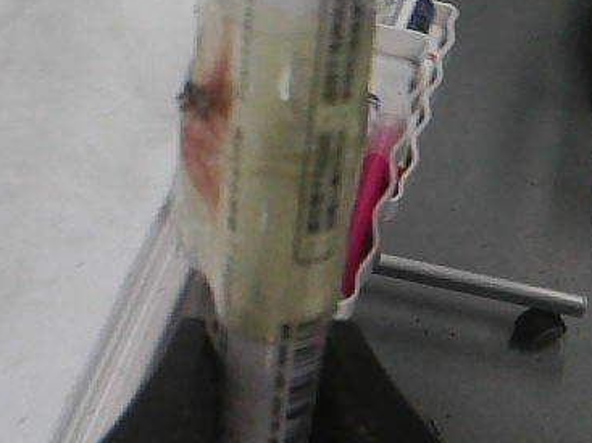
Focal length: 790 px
How far is pixel x=325, y=70 from me, looking through this camera (inches)?
Depth: 3.1 inches.

Which sits in front relative to the camera, pixel x=373, y=126 or pixel x=537, y=356?
Pixel x=373, y=126 is closest.

Tell me: pixel x=410, y=374 or pixel x=245, y=300, which is nearer the camera?
Pixel x=245, y=300, it seems.

Pixel x=76, y=293 closer than 4 inches to the lens? Answer yes or no.
No

How far does the camera sit from pixel x=465, y=129 (inches)?
54.7 inches or so.

